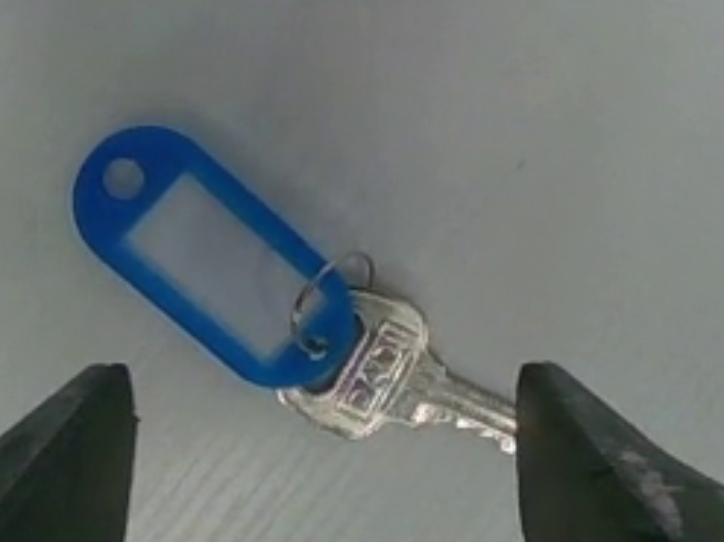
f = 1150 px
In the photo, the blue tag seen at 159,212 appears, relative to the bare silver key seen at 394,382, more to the left.
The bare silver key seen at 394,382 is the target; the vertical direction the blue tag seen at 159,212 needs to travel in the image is down.
